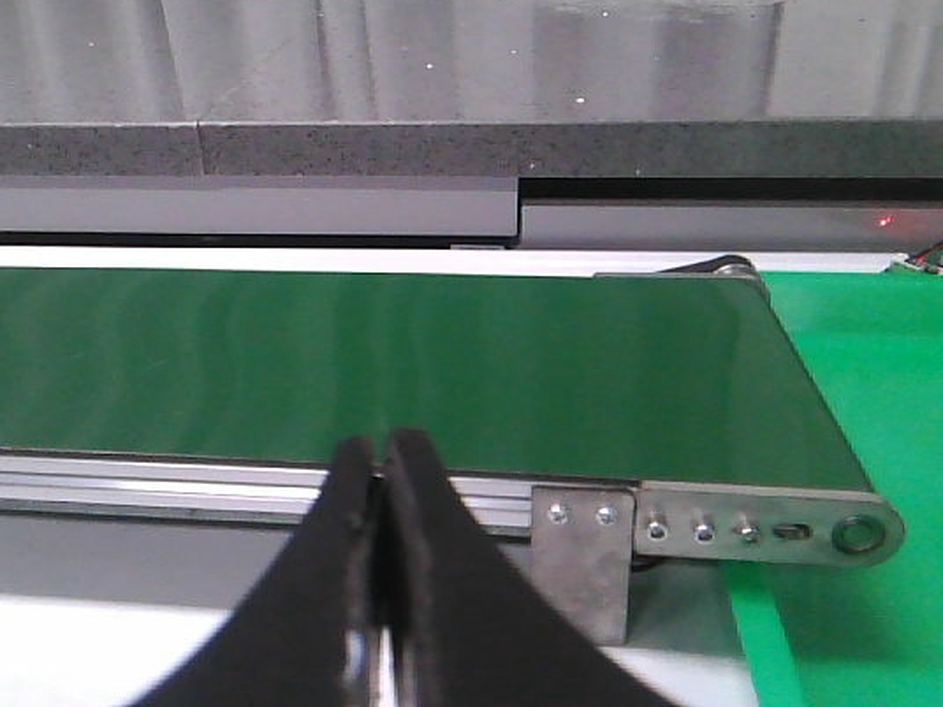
the bracket at pixel column 581, row 523 alignment move from the tool axis = Right: 0.065m / down: 0.113m
the bracket at pixel column 581, row 523 camera distance = 0.292m
